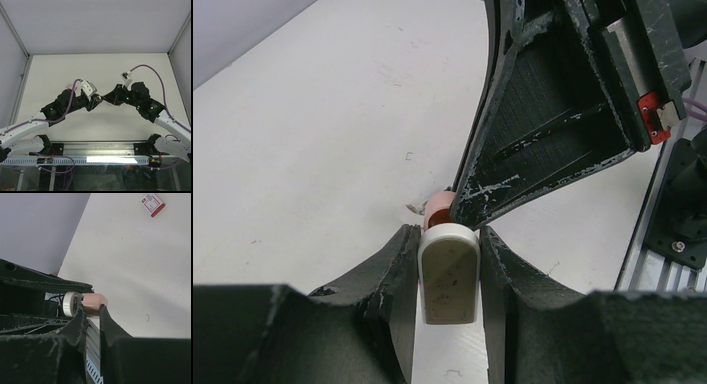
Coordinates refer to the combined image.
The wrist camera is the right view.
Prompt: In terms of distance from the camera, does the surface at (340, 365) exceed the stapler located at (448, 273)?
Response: No

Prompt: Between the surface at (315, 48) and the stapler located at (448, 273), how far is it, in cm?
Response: Looks like 58.6 cm.

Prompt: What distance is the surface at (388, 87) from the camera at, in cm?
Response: Looks like 52.4 cm.

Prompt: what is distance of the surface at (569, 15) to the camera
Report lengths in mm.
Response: Around 113 mm.

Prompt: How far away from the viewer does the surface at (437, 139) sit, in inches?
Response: Its depth is about 18.6 in.

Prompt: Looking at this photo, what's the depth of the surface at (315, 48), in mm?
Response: Maybe 570 mm.

